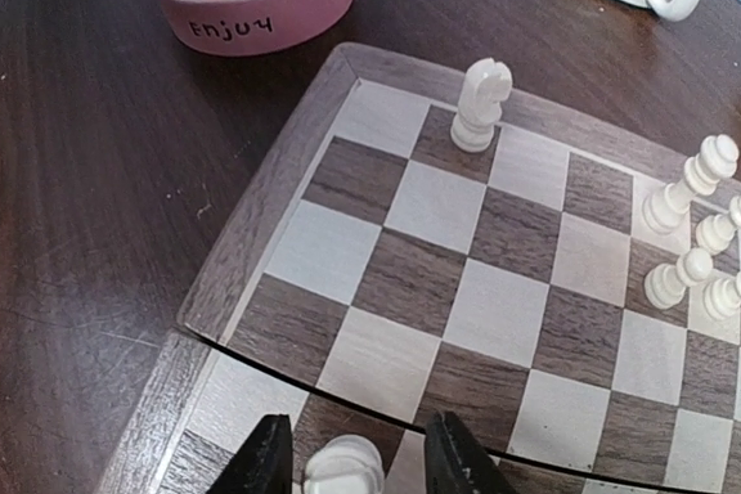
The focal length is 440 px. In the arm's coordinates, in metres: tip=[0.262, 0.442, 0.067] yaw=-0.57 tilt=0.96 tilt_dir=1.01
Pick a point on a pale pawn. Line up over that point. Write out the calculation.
Pale pawn: at (668, 282)
Where the gripper would land: (361, 436)
Offset right in the image: about 0.108 m
Offset up in the image: about 0.037 m
Image right, in the arm's axes = (cos(yaw), sin(yaw)) = (cos(-0.57), sin(-0.57)) = (0.842, -0.540)
Image up, in the arm's axes = (-sin(yaw), cos(yaw)) = (0.540, 0.842)
Move = offset right * image right + offset up * image up = 0.108 * (0.842, -0.540) + 0.037 * (0.540, 0.842) = (0.111, -0.027) m
Goal = tip + move = (0.262, 0.442) + (0.111, -0.027) = (0.373, 0.415) m
Length of the move = sqrt(0.111^2 + (-0.027)^2) = 0.114 m
Already lined up (within 0.02 m)? 0.114 >= 0.02, so no
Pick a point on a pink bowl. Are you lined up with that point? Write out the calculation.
Pink bowl: at (256, 23)
Where the gripper would land: (361, 436)
Offset right in the image: about -0.049 m
Offset up in the image: about 0.184 m
Image right, in the arm's axes = (cos(yaw), sin(yaw)) = (cos(-0.57), sin(-0.57)) = (0.842, -0.540)
Image up, in the arm's axes = (-sin(yaw), cos(yaw)) = (0.540, 0.842)
Move = offset right * image right + offset up * image up = -0.049 * (0.842, -0.540) + 0.184 * (0.540, 0.842) = (0.058, 0.181) m
Goal = tip + move = (0.262, 0.442) + (0.058, 0.181) = (0.320, 0.623) m
Length of the move = sqrt(0.058^2 + 0.181^2) = 0.190 m
Lined up (within 0.02 m)? 0.190 >= 0.02, so no
